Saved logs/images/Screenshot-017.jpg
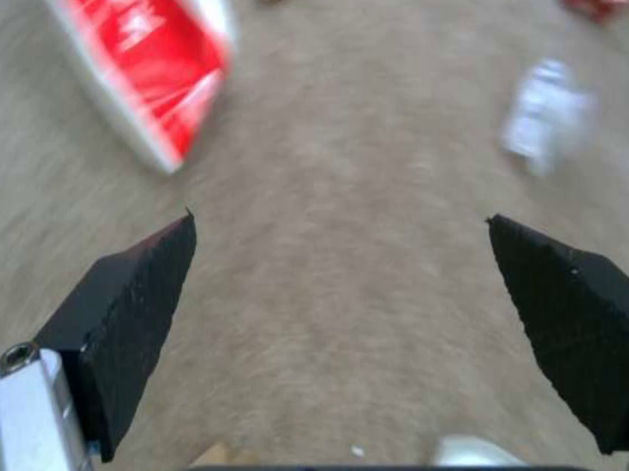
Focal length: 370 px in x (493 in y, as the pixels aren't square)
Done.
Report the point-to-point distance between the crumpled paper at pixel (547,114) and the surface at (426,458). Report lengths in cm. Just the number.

35.9

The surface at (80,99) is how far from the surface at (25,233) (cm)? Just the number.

9.9

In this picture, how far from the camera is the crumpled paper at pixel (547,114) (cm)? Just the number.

44.8

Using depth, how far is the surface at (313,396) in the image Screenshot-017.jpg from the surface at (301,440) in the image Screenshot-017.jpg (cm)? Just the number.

2.6

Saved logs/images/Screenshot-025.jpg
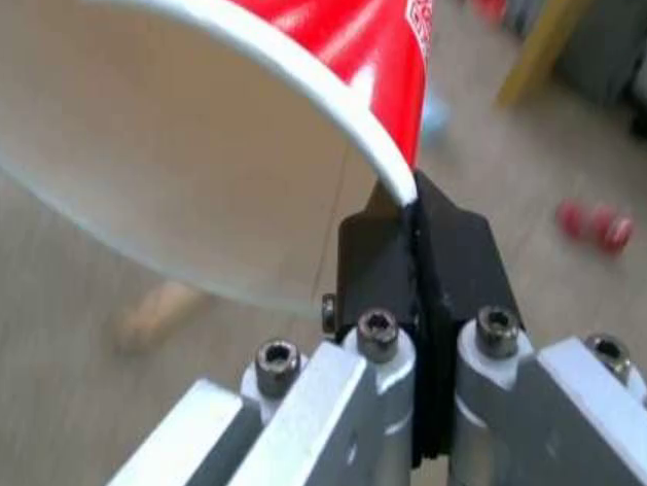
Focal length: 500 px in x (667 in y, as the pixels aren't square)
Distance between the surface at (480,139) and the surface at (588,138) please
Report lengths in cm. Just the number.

40.2

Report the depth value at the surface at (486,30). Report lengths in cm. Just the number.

122.8

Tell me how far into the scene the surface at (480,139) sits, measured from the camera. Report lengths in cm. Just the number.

84.8

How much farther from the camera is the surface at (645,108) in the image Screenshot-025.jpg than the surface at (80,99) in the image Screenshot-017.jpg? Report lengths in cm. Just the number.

101.3

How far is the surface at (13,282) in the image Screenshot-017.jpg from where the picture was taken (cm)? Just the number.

24.4

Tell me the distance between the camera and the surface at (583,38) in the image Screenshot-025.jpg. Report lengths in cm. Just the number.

118.3

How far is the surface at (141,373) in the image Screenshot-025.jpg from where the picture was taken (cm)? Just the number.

39.0

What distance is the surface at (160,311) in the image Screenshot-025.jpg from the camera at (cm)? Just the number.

41.6

